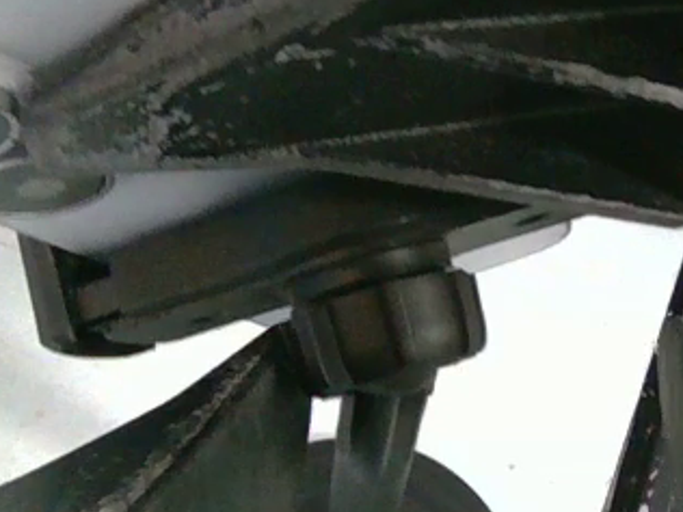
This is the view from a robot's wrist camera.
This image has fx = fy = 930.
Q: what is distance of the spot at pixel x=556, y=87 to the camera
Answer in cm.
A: 9.8cm
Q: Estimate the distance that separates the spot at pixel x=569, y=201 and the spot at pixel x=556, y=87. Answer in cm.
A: 1.7cm
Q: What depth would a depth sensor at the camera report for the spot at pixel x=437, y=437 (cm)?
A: 33.9cm
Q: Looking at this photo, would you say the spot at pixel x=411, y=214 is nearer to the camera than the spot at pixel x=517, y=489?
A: yes
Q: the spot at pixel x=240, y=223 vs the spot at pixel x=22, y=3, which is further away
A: the spot at pixel x=240, y=223
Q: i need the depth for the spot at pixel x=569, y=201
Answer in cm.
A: 11.0cm
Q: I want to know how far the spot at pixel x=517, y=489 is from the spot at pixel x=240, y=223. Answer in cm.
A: 23.8cm
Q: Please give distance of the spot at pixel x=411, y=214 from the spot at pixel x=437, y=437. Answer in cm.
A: 23.6cm
